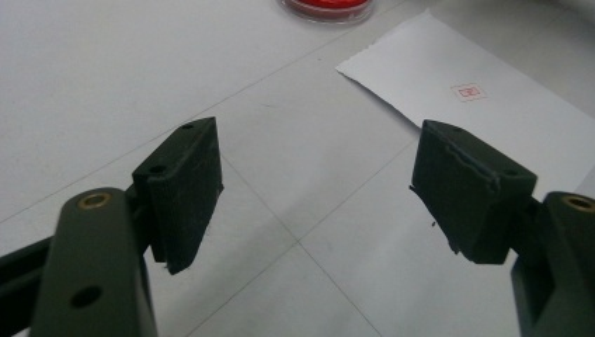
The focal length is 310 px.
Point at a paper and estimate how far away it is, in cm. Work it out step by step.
Position in the image: (491, 98)
Edges: (378, 40), (588, 173)
Size in pixels = sqrt((588 - 378)^2 + (173 - 40)^2) = 249 px
True size: about 15.2 cm
Depth = focal length * true size / size in pixels = 310 * 15.2 / 249 = 18.9 cm
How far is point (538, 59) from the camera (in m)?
0.225
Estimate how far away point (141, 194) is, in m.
0.075
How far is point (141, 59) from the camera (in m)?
0.193
